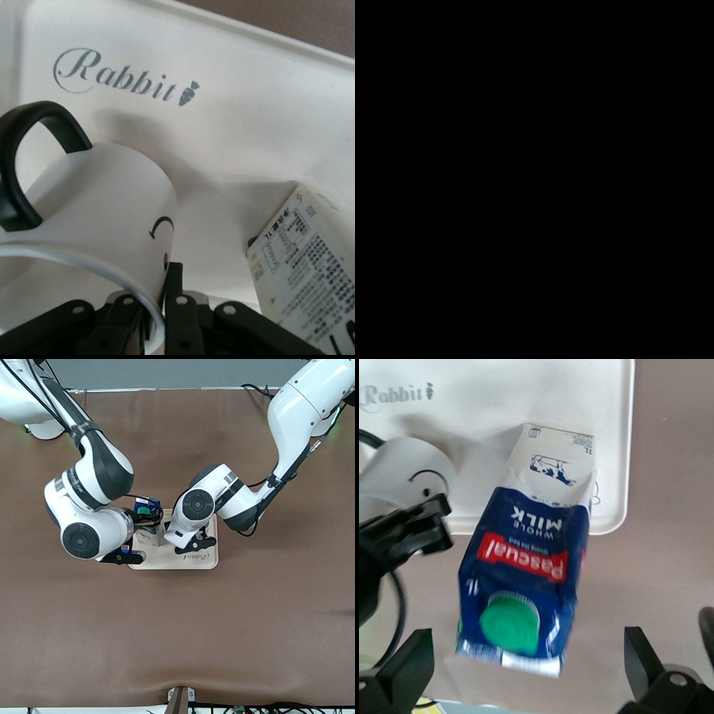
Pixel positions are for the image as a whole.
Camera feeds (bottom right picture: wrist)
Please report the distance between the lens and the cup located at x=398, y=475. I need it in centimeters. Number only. 28
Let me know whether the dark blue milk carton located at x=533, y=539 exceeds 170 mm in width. No.
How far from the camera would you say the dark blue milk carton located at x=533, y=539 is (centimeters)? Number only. 21
